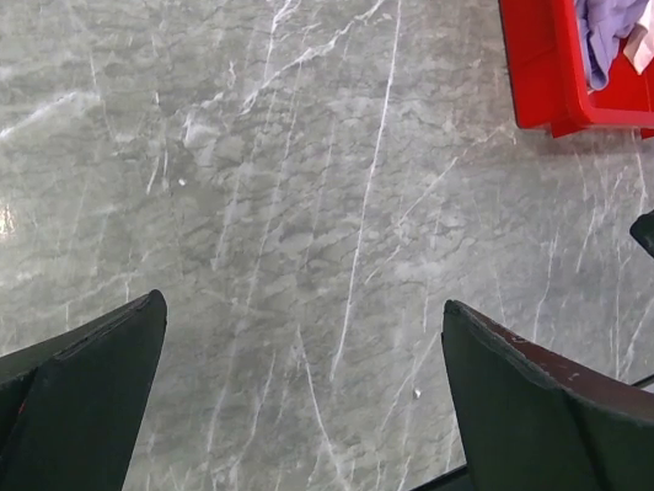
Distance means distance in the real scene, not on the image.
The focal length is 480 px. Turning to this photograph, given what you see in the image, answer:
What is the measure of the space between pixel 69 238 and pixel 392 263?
231 mm

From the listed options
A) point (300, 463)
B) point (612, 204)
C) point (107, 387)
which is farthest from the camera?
point (612, 204)

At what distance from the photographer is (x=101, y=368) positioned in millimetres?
106

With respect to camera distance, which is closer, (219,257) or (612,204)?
(219,257)

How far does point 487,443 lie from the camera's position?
0.108 metres

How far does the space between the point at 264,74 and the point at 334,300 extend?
0.171 m

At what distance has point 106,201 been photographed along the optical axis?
0.285 m

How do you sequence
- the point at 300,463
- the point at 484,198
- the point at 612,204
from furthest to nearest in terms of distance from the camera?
the point at 612,204
the point at 484,198
the point at 300,463

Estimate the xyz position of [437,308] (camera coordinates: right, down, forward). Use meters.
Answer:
(0.093, 0.053, 0.407)

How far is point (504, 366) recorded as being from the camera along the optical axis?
0.325 ft

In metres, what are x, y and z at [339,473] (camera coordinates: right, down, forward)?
(0.009, 0.166, 0.348)

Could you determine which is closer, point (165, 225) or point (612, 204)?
point (165, 225)

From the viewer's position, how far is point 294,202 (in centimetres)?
34.8

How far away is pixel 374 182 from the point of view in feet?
1.261

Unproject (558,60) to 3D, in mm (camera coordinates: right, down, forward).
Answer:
(204, -162, 424)

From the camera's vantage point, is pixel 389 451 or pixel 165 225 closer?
pixel 165 225

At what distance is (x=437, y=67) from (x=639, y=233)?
26.0 centimetres

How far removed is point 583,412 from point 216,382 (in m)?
0.271

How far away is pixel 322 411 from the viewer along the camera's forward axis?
345mm

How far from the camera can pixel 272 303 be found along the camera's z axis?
333mm

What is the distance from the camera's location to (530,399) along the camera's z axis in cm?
8.7

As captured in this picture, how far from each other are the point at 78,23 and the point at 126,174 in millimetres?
93

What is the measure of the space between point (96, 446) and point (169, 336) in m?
0.199
